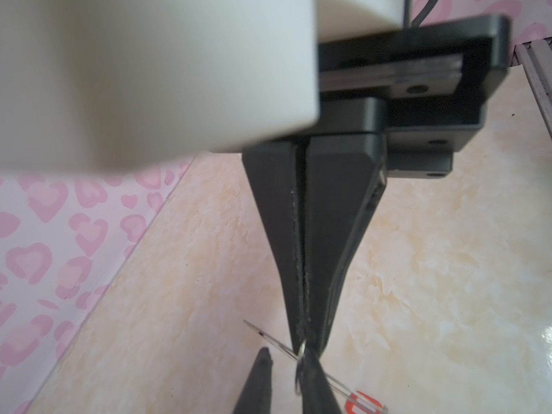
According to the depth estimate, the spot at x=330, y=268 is 84 mm from the camera.
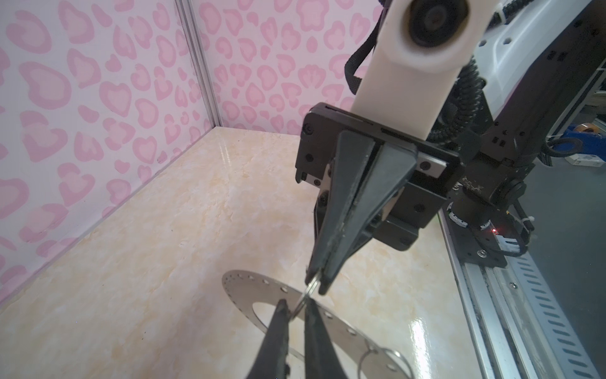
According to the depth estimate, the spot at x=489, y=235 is 391 mm from the camera.
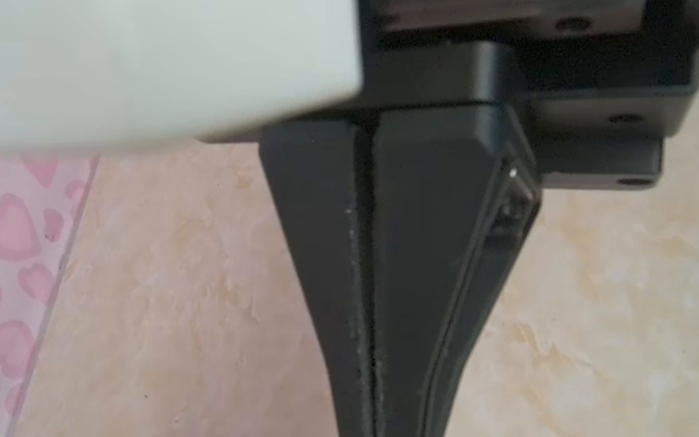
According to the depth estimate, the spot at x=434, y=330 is 99 mm from the camera.
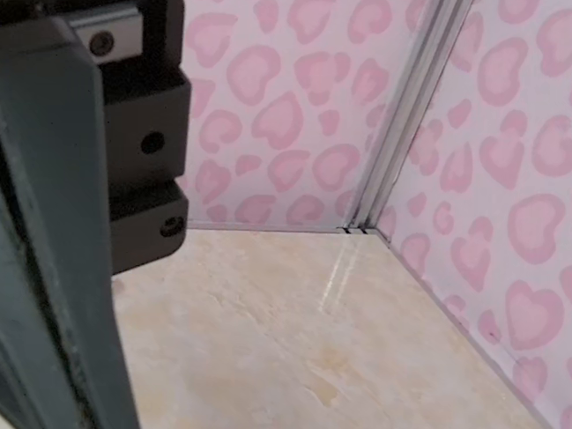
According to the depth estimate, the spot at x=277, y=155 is 853 mm from the camera.
